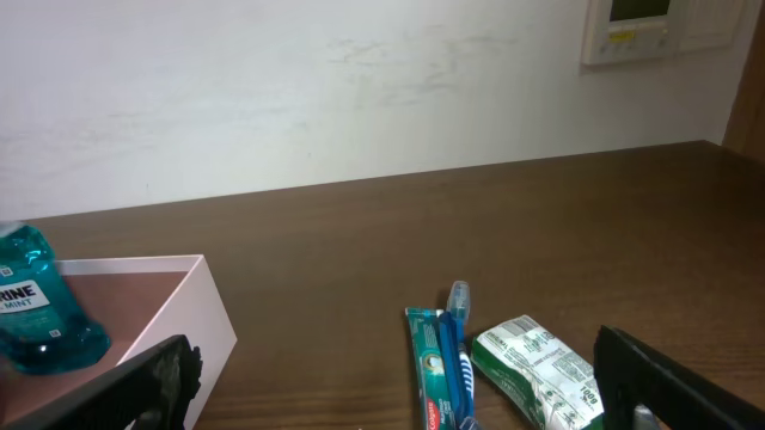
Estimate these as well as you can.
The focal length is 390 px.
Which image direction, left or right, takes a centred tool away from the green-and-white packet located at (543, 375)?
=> Left.
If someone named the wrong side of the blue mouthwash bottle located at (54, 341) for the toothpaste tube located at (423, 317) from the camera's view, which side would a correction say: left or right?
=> Right.
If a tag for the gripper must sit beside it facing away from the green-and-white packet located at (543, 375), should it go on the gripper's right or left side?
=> Left.
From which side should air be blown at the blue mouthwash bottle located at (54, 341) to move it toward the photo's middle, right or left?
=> Left.
